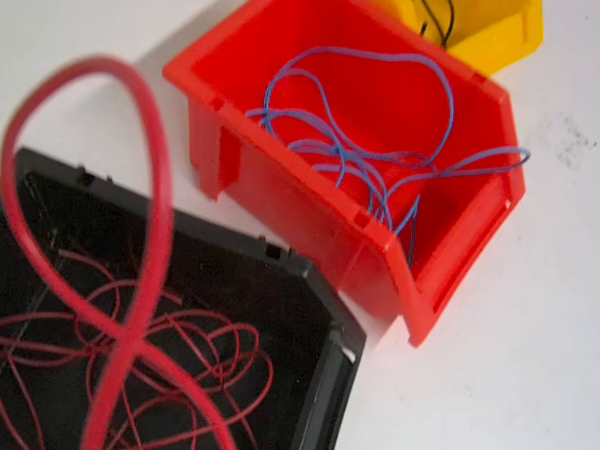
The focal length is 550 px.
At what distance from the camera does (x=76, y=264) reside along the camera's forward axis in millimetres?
294

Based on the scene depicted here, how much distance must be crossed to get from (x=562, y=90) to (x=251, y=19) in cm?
25.4

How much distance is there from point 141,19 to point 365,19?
0.564ft

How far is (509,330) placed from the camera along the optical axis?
32.7cm

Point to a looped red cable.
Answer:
(162,197)

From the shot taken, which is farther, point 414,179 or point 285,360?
point 414,179

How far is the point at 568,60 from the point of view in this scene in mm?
446

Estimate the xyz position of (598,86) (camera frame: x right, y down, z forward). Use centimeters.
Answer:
(22.3, -9.6, 43.8)

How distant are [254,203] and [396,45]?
0.376ft

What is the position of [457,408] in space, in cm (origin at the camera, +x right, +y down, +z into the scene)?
(8.4, 9.4, 30.0)

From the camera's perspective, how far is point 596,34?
0.466 m

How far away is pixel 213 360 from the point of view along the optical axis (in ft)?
0.929

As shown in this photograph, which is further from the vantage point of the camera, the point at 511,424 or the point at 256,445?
the point at 511,424

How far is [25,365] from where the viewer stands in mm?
265

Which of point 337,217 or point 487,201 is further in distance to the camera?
point 487,201

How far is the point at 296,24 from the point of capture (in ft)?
1.131

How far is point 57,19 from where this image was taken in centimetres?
38.3

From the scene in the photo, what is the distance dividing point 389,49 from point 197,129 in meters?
0.117
